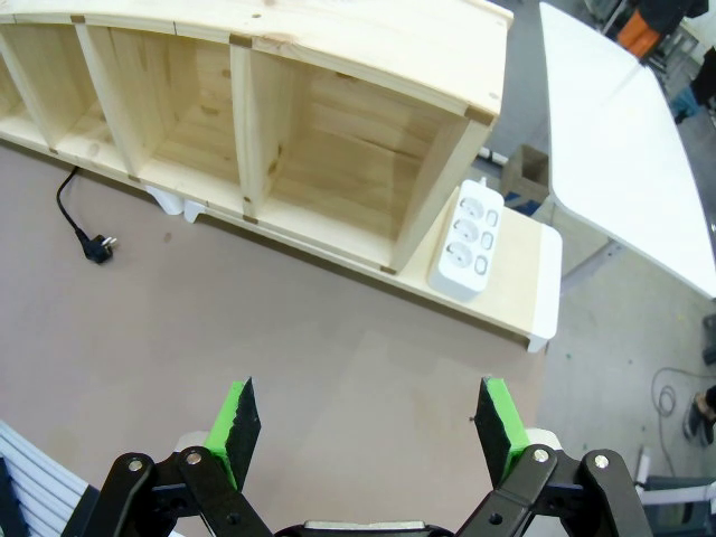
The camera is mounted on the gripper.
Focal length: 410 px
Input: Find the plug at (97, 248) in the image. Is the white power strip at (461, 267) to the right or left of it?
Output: right
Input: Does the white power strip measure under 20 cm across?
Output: Yes.
